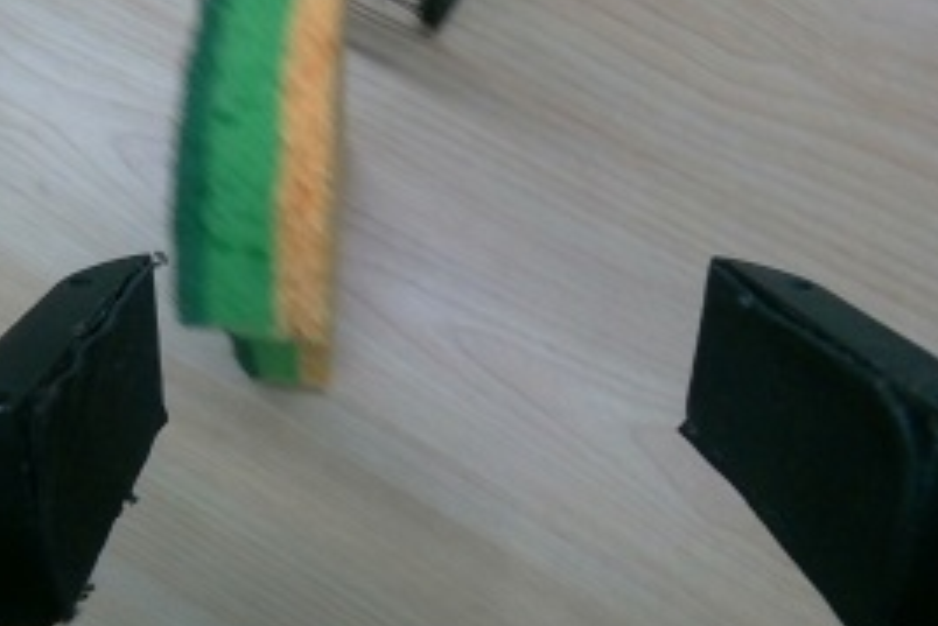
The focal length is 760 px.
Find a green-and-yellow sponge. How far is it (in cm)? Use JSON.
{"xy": [260, 131], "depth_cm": 13.0}
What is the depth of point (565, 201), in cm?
23.4
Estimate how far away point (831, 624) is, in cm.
20.7
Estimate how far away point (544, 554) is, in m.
0.21
